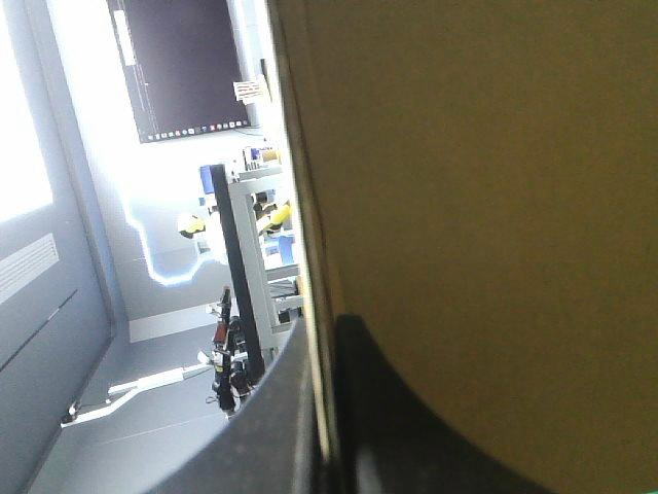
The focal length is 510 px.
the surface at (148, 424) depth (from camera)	3.9 m
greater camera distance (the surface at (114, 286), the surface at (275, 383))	The surface at (114, 286)
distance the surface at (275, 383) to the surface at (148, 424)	4.3 m
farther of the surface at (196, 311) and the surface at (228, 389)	The surface at (196, 311)
